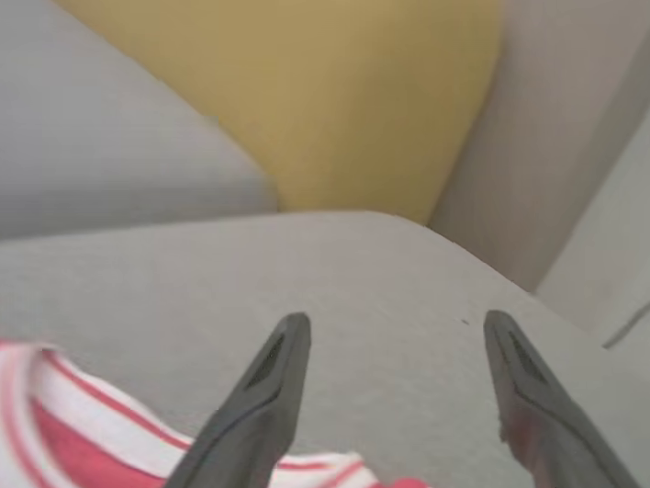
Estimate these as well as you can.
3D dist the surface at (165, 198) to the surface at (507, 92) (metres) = 0.553
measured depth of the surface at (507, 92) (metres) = 0.729
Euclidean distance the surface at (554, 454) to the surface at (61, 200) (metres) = 0.478
